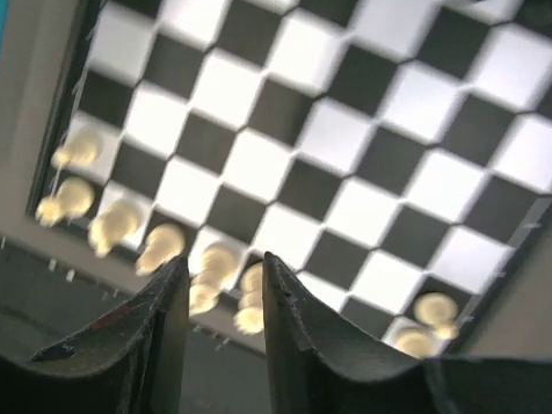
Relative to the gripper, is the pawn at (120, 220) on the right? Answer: no
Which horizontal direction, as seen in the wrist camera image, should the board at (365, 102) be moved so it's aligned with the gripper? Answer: left
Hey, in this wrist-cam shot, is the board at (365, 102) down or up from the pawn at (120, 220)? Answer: up
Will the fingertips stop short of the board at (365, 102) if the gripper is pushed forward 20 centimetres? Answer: no
